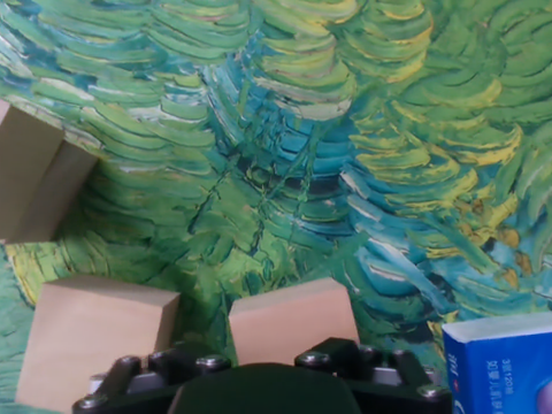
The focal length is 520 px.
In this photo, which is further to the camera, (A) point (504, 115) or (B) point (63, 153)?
(A) point (504, 115)

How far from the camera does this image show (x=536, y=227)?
31.9cm

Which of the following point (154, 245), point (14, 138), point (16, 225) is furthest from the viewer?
point (154, 245)

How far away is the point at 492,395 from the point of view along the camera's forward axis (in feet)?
0.890

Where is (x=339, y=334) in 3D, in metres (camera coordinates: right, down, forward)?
(0.031, 0.062, 0.254)

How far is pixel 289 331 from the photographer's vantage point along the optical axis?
0.833ft

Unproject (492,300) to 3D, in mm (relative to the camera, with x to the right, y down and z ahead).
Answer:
(131, 56, 316)

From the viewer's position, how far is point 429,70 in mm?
321

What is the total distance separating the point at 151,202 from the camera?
0.310 m

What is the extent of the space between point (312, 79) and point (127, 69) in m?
0.112

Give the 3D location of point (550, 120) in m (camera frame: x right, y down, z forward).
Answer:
(0.169, -0.054, 0.323)

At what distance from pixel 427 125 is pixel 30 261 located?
0.823 ft

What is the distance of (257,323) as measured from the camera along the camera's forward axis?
0.254m

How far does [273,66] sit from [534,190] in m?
0.177

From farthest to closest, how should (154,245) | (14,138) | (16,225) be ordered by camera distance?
(154,245) > (16,225) > (14,138)

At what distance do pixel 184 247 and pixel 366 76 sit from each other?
152 millimetres

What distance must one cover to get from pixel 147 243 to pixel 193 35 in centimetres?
12.9

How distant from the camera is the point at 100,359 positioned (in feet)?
0.823

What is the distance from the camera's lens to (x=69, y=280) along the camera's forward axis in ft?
0.900

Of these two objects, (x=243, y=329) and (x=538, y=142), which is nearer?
(x=243, y=329)

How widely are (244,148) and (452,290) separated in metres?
0.152

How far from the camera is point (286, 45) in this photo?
1.044 ft

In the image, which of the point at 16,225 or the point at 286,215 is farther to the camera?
the point at 286,215
